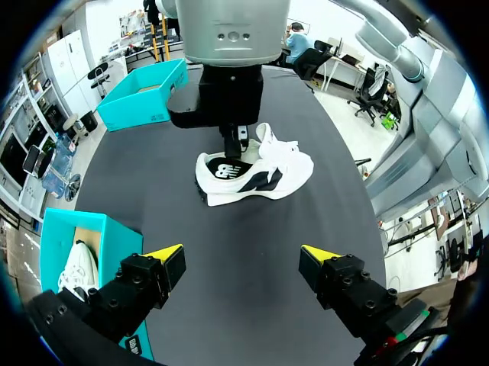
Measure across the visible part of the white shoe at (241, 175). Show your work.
True size ≈ 25.3 cm
Edge pixels: (201, 196), (297, 147)
Size in pixels = √((297 - 201)² + (196 - 147)²) = 108 px
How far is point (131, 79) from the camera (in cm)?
53.4
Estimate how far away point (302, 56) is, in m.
1.512
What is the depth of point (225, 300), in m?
0.266
